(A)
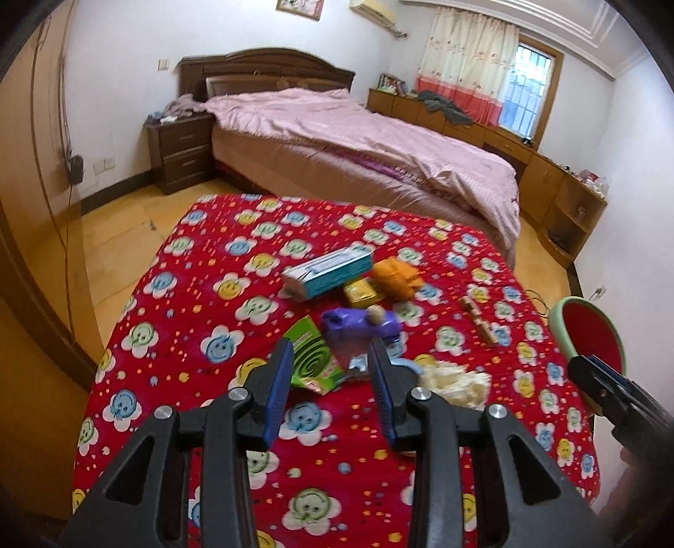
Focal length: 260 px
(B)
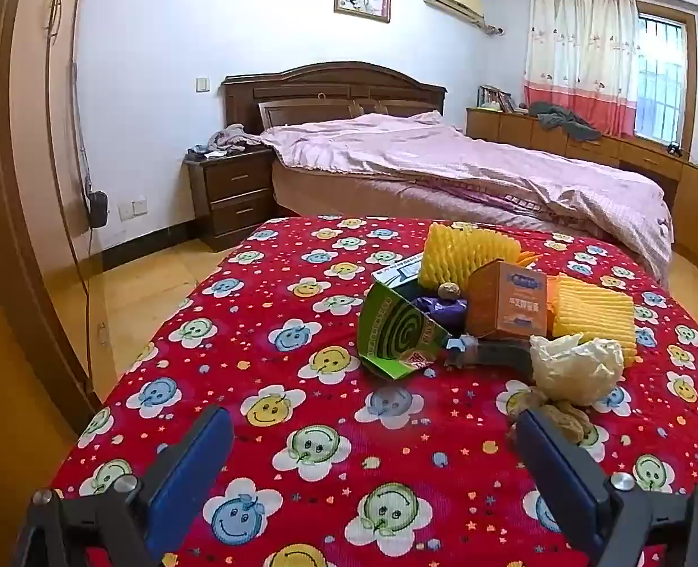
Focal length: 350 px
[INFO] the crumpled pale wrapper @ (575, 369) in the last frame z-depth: 165 mm
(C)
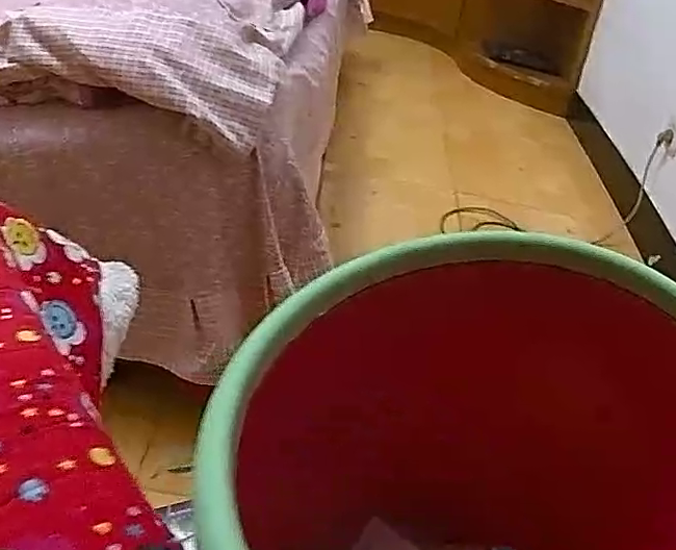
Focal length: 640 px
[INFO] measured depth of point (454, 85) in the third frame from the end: 2397 mm
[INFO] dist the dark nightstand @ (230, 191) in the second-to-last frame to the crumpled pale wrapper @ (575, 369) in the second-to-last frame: 1855 mm
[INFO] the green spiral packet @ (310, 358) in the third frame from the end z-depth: 212 mm
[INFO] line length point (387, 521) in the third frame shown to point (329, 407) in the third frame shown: 144 mm
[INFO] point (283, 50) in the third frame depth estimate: 830 mm
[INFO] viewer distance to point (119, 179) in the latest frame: 686 mm
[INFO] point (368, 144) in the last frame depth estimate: 1788 mm
